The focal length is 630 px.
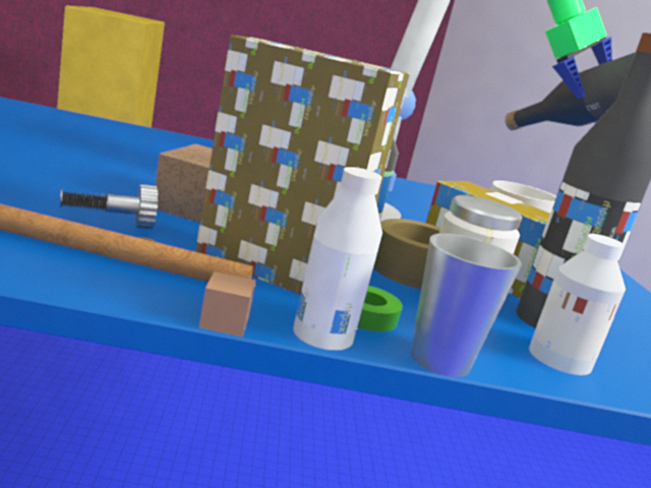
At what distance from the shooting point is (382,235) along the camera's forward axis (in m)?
0.722

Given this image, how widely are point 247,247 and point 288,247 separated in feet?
0.149

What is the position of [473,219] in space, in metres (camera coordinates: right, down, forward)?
(0.142, -0.024, 0.618)

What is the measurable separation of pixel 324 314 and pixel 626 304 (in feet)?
1.583

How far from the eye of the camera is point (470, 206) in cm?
62.4

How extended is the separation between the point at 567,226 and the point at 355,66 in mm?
269

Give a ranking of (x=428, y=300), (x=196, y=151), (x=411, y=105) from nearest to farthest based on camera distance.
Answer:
(x=428, y=300) → (x=196, y=151) → (x=411, y=105)

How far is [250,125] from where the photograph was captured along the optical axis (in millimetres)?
598

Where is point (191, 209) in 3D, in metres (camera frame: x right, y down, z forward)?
(-0.160, -0.041, 0.749)

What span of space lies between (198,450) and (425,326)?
1.401 meters

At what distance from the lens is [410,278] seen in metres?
0.705

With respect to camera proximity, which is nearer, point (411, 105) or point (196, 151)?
point (196, 151)

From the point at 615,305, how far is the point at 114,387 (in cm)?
168.4

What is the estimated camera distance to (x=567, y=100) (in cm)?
91.6

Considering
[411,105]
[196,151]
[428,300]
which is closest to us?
[428,300]

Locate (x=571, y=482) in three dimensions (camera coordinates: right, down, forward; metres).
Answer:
(0.768, 0.748, 2.034)

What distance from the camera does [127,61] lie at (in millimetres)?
2114

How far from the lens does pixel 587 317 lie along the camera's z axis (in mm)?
572

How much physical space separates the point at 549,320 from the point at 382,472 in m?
1.401

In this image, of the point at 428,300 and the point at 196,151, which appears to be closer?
the point at 428,300

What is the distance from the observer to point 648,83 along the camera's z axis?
605mm

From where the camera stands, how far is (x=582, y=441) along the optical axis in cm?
227.9
